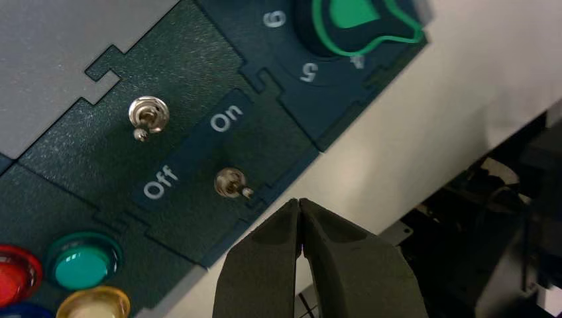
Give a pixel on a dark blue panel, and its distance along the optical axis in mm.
<86, 155>, 127 mm
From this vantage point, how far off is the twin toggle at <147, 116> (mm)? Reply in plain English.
In this image, the depth of the twin toggle at <147, 116> is roughly 132 mm.
